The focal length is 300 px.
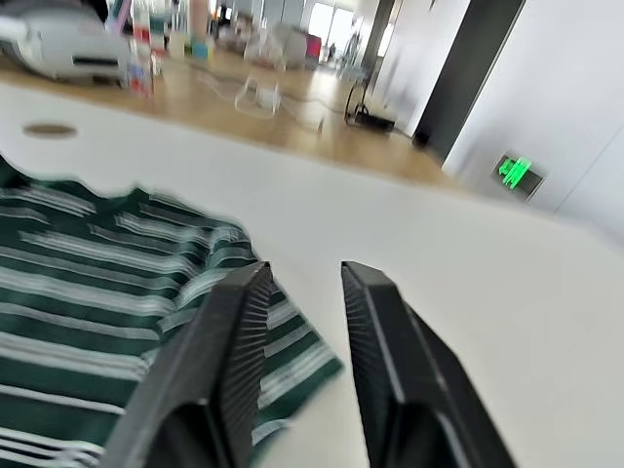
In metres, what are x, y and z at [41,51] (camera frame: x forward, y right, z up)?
(0.419, -0.393, 0.292)

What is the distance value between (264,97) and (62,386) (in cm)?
67.9

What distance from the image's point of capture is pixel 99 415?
0.126 m

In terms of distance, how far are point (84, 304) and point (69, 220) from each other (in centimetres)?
8.2

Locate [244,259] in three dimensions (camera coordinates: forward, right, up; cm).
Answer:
(21.1, -4.8, -0.6)

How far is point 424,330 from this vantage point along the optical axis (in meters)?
0.066

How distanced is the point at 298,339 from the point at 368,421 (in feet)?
0.386

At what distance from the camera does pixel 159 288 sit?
0.598 ft

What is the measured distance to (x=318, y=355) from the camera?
0.177 meters

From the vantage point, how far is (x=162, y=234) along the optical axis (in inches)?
8.79

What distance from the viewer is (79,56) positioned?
45.3 centimetres

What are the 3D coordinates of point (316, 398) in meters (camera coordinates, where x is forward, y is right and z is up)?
(0.158, 0.003, -0.078)

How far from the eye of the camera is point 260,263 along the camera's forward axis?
0.101 metres

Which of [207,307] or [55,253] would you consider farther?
[55,253]

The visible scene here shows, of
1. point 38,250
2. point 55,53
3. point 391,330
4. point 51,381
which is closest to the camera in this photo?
point 391,330

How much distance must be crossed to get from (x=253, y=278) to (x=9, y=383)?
128 mm

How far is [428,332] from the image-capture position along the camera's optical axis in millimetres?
66

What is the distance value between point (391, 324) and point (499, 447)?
27 millimetres

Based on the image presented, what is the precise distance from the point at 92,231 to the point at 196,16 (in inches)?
46.14

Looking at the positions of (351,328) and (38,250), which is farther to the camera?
(38,250)

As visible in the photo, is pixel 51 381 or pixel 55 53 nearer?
pixel 51 381

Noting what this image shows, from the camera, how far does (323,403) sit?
157 millimetres

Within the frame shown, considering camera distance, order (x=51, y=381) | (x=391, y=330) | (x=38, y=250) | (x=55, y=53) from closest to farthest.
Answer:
1. (x=391, y=330)
2. (x=51, y=381)
3. (x=38, y=250)
4. (x=55, y=53)
